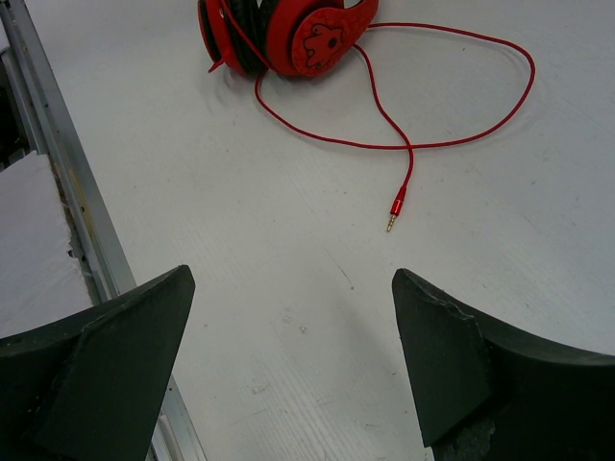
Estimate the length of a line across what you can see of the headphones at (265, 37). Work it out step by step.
Actual span ~ 14.6 cm
Edge pixels: (203, 37), (358, 37)
Apparent span = 358 - 203 = 155 px
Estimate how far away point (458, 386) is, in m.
0.088
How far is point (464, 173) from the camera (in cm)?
29.9
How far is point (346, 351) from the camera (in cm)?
26.9
